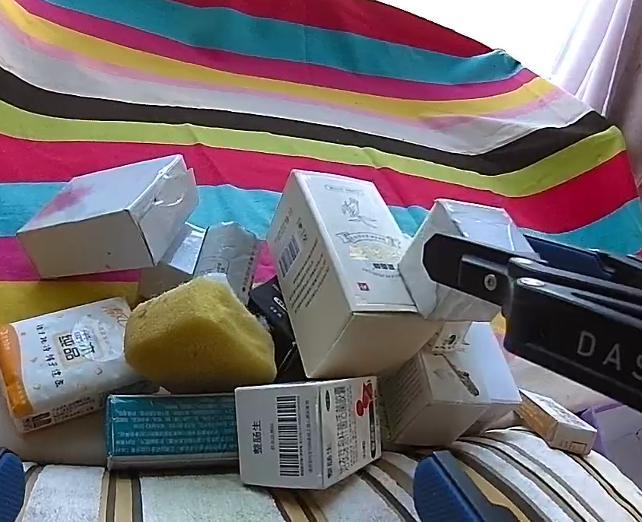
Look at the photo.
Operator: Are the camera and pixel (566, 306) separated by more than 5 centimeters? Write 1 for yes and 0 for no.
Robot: 1
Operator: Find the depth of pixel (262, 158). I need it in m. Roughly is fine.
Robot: Pixel (262, 158) sits about 0.43 meters away.
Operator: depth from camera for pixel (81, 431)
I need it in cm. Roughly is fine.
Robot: 19 centimeters or so.
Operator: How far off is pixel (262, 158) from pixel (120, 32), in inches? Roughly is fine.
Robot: ~11 inches
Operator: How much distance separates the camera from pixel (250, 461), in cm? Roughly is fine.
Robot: About 17 centimeters from the camera.
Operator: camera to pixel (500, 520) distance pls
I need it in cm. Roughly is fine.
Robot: I'd say 8 centimeters.
